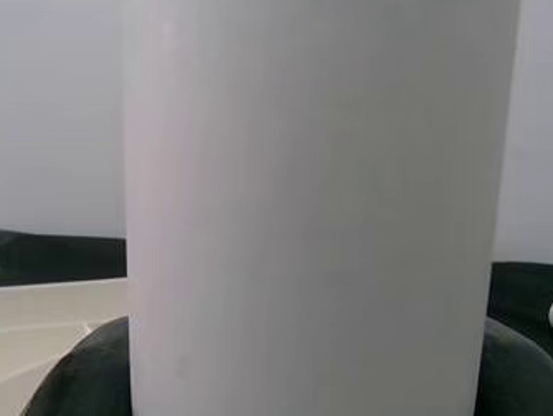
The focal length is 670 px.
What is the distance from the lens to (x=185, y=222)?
0.061 metres

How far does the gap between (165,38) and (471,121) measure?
2.9 cm

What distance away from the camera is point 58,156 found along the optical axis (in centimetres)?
48.1

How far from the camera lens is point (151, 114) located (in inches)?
2.49

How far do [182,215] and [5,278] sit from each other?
0.452 meters

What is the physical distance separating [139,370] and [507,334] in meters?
0.042

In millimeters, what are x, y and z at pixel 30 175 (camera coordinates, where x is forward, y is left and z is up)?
(486, 184, 24)

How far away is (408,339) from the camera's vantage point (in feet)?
0.200

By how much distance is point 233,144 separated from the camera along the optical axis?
0.059 m

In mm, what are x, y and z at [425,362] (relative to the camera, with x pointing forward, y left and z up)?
(62, -14, -14)

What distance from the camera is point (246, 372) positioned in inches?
2.32

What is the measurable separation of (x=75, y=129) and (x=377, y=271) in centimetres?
44.9

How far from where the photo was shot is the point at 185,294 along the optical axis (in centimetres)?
6.1

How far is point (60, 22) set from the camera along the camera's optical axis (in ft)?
1.528

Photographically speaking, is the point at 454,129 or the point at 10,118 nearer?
the point at 454,129

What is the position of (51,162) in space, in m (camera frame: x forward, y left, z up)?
(0.482, 0.165, 0.033)

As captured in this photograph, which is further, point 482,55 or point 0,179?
point 0,179

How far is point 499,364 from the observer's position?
0.235ft

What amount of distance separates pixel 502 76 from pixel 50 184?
46.0 centimetres

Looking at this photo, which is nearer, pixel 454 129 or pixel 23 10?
pixel 454 129
